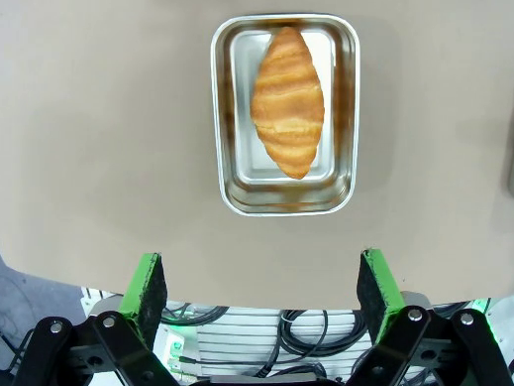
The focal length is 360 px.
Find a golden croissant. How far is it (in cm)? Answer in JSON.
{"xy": [287, 104], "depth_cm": 31.1}
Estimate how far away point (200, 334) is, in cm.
66.0
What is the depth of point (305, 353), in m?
0.645
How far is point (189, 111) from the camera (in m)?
0.366
